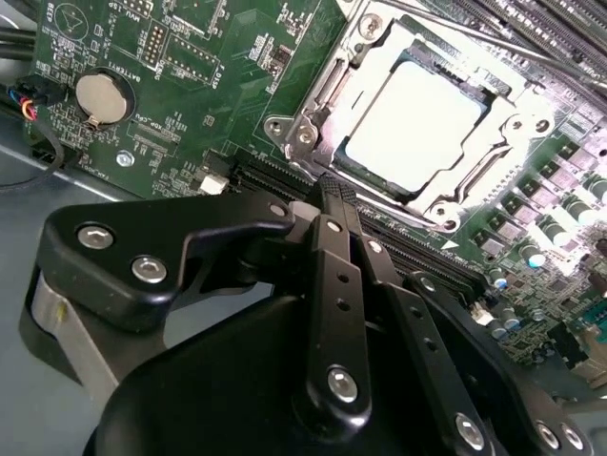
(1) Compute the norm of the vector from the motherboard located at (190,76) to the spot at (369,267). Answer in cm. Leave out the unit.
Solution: 10.3
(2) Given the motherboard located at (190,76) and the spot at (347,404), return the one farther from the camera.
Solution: motherboard located at (190,76)
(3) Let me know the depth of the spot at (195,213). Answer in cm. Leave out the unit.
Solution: 9.3
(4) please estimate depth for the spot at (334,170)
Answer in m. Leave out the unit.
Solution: 0.162
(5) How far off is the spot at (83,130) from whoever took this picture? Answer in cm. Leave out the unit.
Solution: 16.2
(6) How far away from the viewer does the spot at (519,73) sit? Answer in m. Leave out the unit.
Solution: 0.142
